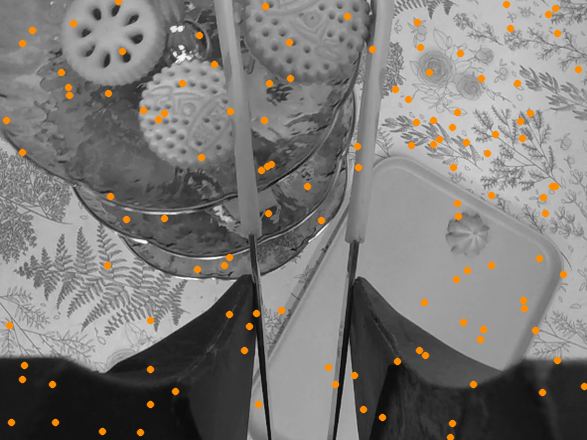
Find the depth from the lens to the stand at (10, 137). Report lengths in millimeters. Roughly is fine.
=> 169 millimeters
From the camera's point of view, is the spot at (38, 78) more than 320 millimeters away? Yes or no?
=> no
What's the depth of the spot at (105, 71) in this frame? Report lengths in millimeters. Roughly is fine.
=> 167 millimeters
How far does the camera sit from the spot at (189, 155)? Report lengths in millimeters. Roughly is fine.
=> 159 millimeters
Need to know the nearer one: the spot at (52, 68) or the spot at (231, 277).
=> the spot at (52, 68)
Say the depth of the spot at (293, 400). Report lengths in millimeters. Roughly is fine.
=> 400 millimeters
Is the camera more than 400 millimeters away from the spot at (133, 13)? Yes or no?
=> no
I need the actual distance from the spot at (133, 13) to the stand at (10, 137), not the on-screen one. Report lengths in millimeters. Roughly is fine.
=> 68 millimeters
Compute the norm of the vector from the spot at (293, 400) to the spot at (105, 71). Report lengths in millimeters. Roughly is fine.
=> 333 millimeters
